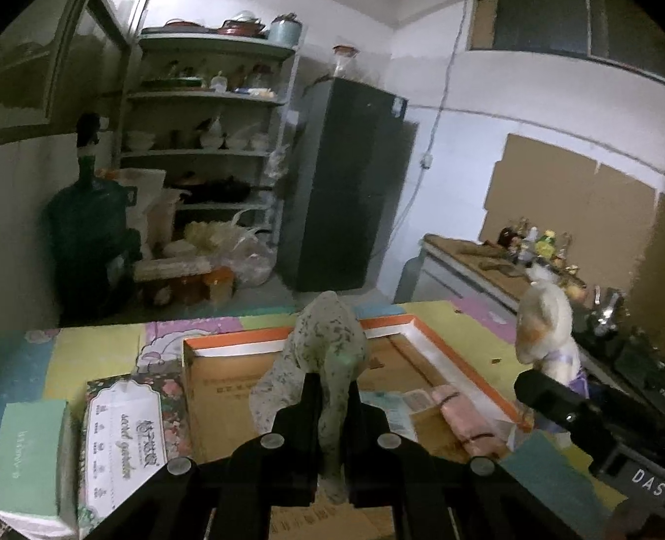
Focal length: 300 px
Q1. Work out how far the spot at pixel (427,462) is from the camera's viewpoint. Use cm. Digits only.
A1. 6.2

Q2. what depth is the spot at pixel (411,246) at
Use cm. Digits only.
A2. 211.8

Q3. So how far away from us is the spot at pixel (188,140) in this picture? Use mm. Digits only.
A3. 1582

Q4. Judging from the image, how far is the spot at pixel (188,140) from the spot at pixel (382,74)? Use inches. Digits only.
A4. 66.1

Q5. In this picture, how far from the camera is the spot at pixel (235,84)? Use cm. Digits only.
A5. 171.2

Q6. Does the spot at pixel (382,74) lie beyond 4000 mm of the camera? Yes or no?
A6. No.

